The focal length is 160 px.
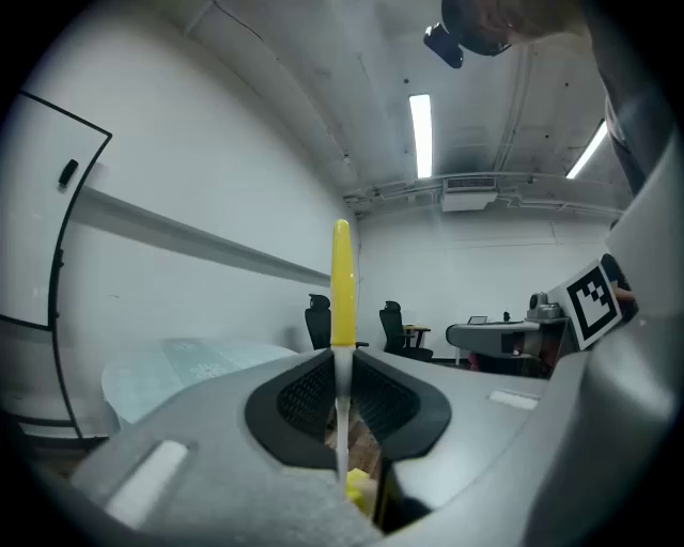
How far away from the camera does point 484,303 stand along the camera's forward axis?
2433 mm

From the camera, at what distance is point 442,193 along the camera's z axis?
2.576 m

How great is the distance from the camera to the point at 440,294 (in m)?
2.794

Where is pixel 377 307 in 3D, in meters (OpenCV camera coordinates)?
(0.727, 0.753, 3.204)

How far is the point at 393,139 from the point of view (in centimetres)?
193.4

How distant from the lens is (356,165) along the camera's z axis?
2.468 m

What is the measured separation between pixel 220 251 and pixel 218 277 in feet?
0.698

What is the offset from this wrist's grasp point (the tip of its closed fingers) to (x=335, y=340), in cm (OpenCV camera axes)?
(-1.2, -1.1, -1.6)

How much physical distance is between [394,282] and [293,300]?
6.831ft

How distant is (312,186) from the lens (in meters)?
2.131

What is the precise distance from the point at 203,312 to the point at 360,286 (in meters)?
2.845

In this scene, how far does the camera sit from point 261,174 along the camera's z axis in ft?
4.364

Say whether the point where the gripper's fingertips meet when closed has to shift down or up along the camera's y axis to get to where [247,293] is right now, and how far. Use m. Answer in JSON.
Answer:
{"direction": "down", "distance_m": 0.160}

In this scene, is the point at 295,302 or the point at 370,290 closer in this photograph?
the point at 295,302

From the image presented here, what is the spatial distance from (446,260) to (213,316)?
3.605m

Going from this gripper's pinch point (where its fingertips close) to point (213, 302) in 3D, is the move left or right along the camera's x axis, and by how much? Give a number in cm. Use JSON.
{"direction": "left", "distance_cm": 102.7}

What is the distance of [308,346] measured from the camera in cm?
214.2

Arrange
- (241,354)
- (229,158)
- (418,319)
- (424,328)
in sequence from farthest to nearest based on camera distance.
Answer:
(418,319) → (424,328) → (229,158) → (241,354)

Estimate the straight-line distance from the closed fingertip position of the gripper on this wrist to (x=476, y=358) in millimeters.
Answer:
171

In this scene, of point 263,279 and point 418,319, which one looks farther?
point 418,319

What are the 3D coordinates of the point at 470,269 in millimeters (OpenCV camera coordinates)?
(2486, -12, 2639)

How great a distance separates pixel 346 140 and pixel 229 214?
2.007m

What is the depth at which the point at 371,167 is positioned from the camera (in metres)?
2.504

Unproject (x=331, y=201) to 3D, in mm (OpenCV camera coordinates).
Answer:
(-178, -1192, 2649)

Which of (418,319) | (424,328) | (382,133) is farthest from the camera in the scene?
(418,319)

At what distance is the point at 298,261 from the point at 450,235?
296.7 centimetres

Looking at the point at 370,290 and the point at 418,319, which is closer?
the point at 418,319
